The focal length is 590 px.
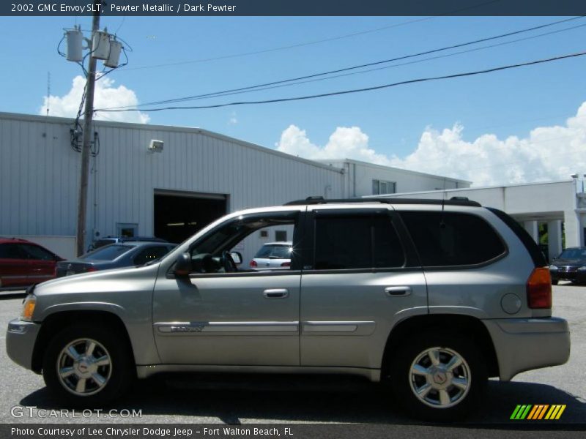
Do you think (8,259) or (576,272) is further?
(576,272)

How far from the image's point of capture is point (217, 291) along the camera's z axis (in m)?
5.22

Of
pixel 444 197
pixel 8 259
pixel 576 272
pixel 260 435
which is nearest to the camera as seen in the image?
pixel 260 435

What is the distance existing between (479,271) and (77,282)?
3.59m

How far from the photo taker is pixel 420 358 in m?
4.99

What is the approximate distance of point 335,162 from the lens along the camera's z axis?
120 feet

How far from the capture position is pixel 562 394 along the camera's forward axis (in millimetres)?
6000

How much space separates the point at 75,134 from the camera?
2267 centimetres

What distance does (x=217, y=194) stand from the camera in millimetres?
27875

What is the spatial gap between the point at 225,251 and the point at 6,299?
12.2m

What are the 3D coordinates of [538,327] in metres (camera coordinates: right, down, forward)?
(2.03, 0.89, 4.91)

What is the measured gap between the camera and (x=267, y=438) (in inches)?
181

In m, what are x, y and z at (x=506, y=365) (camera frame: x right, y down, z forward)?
(1.77, 1.21, 4.92)

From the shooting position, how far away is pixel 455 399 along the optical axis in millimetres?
4938

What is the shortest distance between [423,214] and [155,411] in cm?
298

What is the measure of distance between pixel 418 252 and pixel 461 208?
608mm

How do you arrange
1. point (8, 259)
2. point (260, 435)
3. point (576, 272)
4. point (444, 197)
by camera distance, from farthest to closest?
point (444, 197), point (576, 272), point (8, 259), point (260, 435)

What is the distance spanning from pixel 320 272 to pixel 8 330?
9.75 feet

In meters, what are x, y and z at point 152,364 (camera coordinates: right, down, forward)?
(-1.24, 1.28, 5.26)

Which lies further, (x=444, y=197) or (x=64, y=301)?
(x=444, y=197)

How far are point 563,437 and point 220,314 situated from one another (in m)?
2.95

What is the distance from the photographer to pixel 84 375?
5293 mm

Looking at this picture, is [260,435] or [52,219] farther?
[52,219]
